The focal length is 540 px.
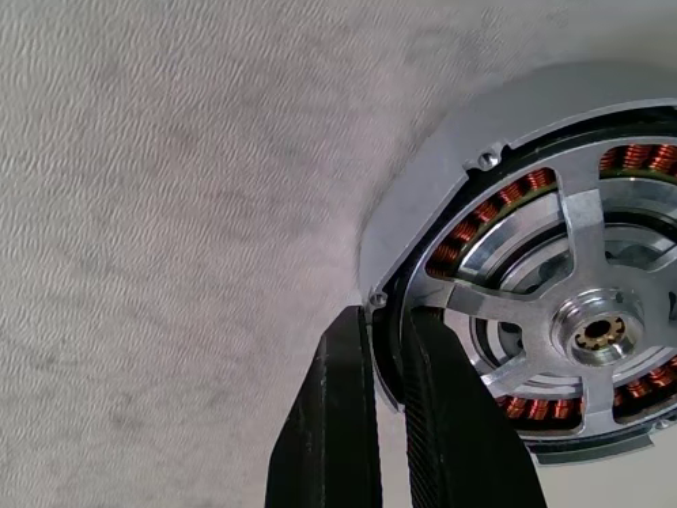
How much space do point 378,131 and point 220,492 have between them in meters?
0.125

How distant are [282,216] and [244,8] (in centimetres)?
4.7

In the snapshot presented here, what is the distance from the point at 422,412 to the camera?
0.244ft

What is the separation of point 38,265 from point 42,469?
6.9 centimetres

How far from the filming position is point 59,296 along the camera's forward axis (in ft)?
0.398

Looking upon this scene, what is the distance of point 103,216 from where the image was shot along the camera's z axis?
4.47 inches

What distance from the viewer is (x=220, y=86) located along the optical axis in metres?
0.109

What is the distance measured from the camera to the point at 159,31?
10.1 cm

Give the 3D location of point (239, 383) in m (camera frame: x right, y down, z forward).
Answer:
(-0.028, 0.037, 0.151)

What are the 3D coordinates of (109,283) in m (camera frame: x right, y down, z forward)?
(-0.053, 0.007, 0.123)

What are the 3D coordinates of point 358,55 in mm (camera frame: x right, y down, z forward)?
(4, -40, 108)

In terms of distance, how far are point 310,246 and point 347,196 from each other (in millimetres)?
16

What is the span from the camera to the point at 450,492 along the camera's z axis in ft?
0.200

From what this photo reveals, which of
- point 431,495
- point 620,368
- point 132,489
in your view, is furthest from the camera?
point 132,489

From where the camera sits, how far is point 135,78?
10.4 centimetres

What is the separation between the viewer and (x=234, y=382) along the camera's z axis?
0.150 metres

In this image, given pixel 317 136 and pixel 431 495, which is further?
pixel 317 136

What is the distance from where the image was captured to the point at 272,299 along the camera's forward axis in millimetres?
139

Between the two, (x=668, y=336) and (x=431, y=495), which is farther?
(x=668, y=336)

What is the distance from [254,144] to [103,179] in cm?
3.3

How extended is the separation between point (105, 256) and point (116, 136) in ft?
0.092

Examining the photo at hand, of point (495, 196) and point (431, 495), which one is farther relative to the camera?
point (495, 196)

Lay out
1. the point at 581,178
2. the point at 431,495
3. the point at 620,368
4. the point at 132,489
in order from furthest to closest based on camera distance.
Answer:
the point at 132,489, the point at 620,368, the point at 581,178, the point at 431,495
